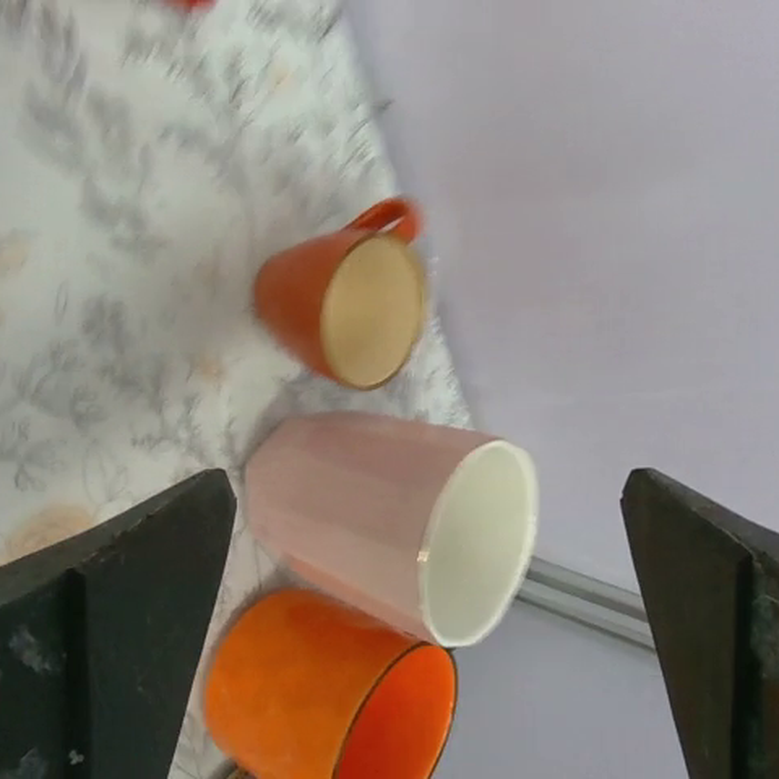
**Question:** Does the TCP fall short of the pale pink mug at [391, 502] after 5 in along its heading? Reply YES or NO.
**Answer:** NO

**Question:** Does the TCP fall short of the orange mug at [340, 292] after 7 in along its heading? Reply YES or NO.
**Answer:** NO

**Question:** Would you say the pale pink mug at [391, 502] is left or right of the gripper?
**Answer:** left

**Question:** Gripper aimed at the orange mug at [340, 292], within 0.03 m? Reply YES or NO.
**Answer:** NO

